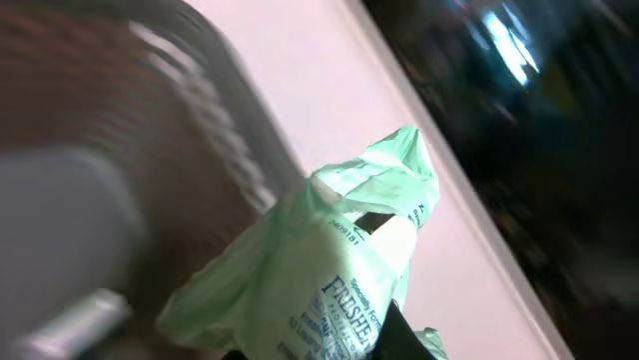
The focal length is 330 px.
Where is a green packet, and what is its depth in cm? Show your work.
Location: (287, 300)
Endpoints: (271, 209), (379, 332)
Size in pixels = sqrt((379 - 271)^2 + (332 - 209)^2) = 164 px
Real size ≈ 3.6 cm
Distance from the camera = focal length * real size / size in pixels = 330 * 3.6 / 164 = 7.2 cm
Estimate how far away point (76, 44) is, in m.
0.306
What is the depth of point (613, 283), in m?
1.010
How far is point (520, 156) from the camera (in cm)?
111.1
